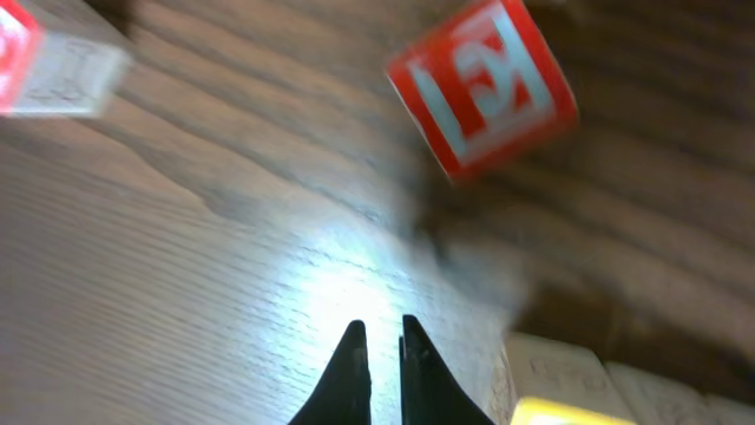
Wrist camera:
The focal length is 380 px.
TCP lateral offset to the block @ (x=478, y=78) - 0.02 m right
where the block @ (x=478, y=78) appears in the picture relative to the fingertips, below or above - above
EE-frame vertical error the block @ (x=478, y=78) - 0.06 m up
